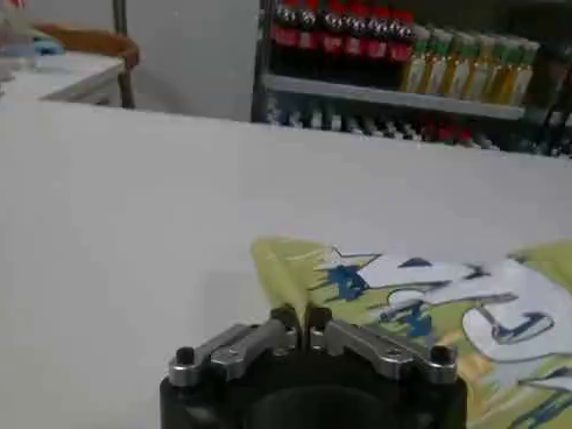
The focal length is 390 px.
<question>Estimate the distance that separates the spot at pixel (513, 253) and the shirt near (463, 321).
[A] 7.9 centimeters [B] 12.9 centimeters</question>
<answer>B</answer>
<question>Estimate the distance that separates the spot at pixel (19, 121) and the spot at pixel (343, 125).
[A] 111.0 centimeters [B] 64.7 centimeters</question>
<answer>A</answer>
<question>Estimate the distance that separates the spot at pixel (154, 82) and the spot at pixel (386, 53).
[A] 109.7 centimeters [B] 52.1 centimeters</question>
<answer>A</answer>
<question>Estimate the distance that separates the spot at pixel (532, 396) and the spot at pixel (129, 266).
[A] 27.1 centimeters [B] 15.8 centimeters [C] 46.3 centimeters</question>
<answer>A</answer>
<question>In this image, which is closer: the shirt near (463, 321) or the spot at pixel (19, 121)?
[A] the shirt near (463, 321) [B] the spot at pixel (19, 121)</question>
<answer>A</answer>
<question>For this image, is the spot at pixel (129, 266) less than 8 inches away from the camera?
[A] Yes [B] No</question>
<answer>B</answer>
